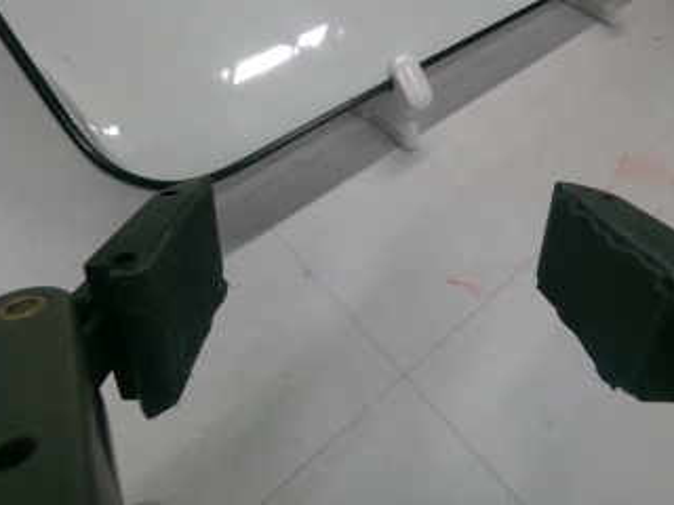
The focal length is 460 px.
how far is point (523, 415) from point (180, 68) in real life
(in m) 0.155 m
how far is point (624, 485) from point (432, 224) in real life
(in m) 0.107 m
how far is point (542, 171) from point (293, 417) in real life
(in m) 0.150 m
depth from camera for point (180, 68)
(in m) 0.145 m
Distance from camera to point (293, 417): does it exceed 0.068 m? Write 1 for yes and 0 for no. 1
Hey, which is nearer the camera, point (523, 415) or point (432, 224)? point (523, 415)
